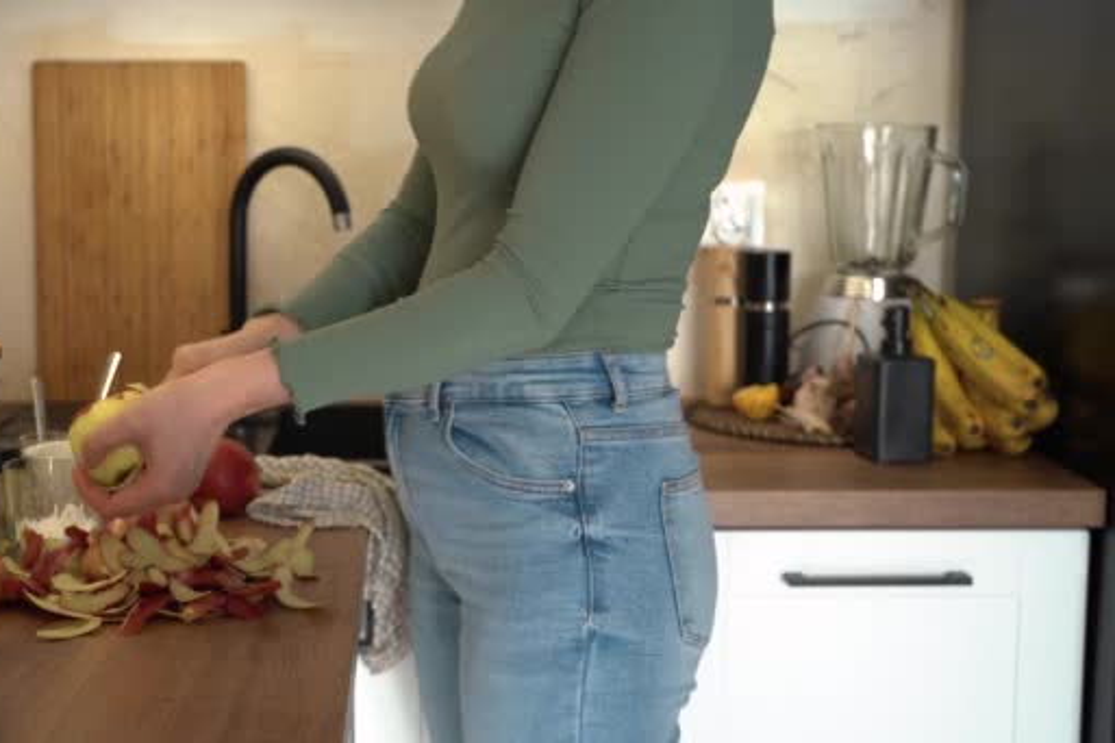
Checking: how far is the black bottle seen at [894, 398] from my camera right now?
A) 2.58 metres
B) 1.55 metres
A) 2.58 metres
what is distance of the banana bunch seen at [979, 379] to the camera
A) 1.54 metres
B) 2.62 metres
B) 2.62 metres
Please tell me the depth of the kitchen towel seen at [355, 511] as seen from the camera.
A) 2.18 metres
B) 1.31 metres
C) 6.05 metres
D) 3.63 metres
A) 2.18 metres
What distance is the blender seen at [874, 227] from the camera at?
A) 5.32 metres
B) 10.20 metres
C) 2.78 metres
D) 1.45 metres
C) 2.78 metres
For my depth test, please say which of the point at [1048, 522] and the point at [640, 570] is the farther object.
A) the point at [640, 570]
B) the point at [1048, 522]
B) the point at [1048, 522]
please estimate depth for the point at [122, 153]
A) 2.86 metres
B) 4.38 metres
A) 2.86 metres
